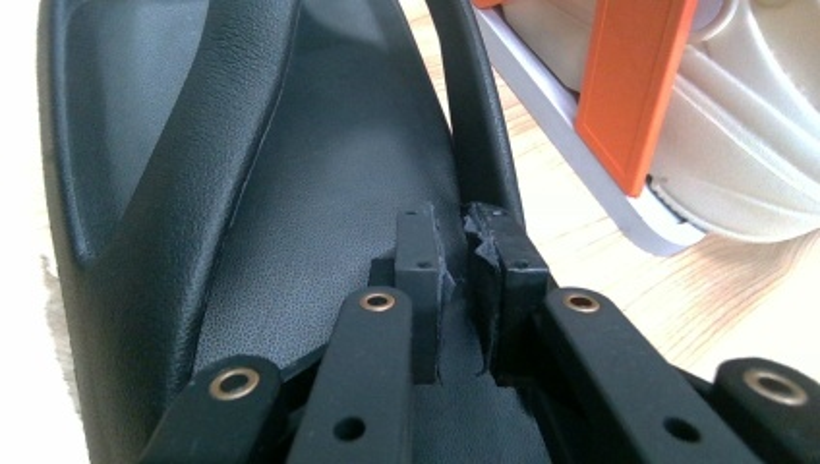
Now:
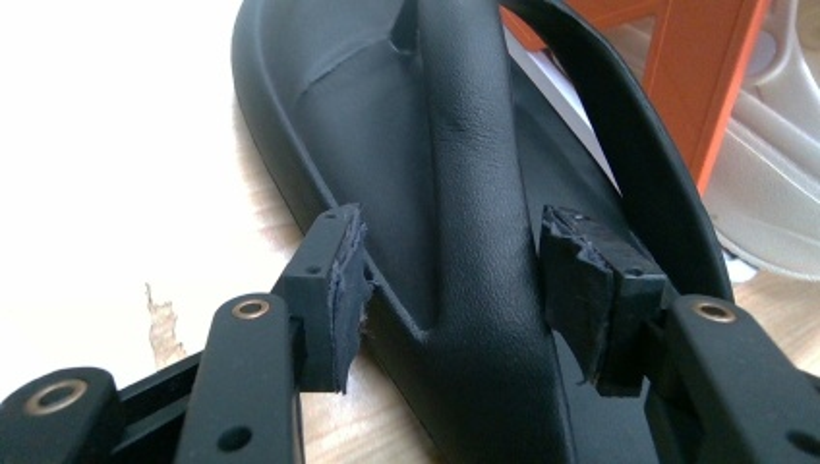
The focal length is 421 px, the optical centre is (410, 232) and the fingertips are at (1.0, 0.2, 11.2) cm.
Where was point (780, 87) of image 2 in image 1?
[727, 43]
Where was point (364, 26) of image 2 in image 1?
out of view
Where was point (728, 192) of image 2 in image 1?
[677, 154]
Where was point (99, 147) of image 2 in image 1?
out of view
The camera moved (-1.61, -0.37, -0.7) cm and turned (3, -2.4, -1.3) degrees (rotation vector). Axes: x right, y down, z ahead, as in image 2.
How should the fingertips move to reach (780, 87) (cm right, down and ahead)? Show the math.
Match in image 1: (727, 43)
Lens distortion: small
Corrected for the turn = (727, 43) rotated by (-3, 2.4, 1.3) degrees = (752, 71)
Disparity in x = 752 - 780 = -28 px
Pixels from centre = 752 - 410 = 342 px
Depth = (focal length · move right - pixels from centre · move ahead) / disparity = (421 · (-1.61) - 342 · (-0.7)) / (-28) = (-677.81 - (-239.4)) / (-28) = -438.41 / (-28) = 15.7 cm
Right of the camera = (x - centre x) · depth / focal length = (780 - 410) · 15.7 / 421 = 13.8 cm
Down from the camera = (y - centre y) · depth / focal length = (87 - 232) · 15.7 / 421 = -5.4 cm
From the fingertips = (right, down, depth) - fingertips = (13.8, -5.4, 15.7) - (1.0, 0.2, 11.2) = (12.8, -5.6, 4.5) cm
Between the fingers? no
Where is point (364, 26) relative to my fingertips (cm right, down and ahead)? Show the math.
Match in image 1: out of view, so can't triangulate
Depth by eye ≈ 17.3 cm
Right of the camera = (x - centre x) · depth / focal length = (364 - 410) · 17.3 / 421 = -1.9 cm
Down from the camera = (y - centre y) · depth / focal length = (26 - 232) · 17.3 / 421 = -8.5 cm
From the fingertips = (right, down, depth) - fingertips = (-1.9, -8.5, 17.3) - (1.0, 0.2, 11.2) = (-2.9, -8.7, 6.1) cm
Between the fingers? no
